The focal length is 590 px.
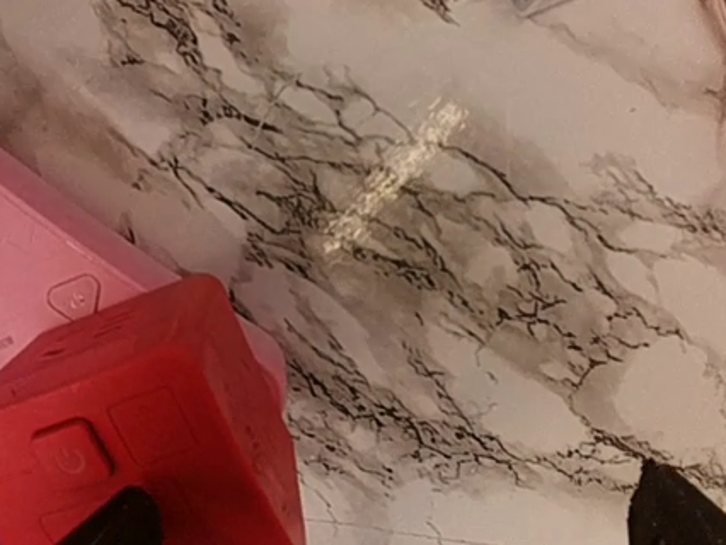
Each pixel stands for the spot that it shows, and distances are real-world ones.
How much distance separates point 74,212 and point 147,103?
0.051 metres

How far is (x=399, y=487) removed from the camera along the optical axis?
0.198 m

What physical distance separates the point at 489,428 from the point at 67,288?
14.5 centimetres

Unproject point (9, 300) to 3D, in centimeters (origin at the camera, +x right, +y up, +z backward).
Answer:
(-9.8, -0.9, -14.3)

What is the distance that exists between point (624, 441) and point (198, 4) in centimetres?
22.7

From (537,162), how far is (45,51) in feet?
0.599

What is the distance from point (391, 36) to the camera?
0.194 m

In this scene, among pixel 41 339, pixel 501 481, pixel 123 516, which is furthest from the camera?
pixel 501 481

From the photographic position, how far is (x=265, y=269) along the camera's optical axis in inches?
7.53

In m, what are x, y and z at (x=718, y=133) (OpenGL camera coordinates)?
(0.148, 0.055, -0.209)

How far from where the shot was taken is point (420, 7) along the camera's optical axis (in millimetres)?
194

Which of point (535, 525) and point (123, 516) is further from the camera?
point (535, 525)

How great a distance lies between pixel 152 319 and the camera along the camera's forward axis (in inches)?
4.66

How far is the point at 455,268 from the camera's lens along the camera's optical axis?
198 millimetres

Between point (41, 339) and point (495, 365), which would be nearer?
point (41, 339)

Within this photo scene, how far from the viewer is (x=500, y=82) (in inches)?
7.80

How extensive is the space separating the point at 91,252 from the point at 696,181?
0.714ft

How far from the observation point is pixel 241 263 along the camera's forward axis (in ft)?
0.624

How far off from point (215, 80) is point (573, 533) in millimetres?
214

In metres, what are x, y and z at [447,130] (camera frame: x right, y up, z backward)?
(0.029, 0.049, -0.197)

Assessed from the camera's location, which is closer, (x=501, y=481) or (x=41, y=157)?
(x=41, y=157)

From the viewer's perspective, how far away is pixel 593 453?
8.11 inches

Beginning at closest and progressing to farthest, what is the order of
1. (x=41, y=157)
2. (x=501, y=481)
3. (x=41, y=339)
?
(x=41, y=339) → (x=41, y=157) → (x=501, y=481)
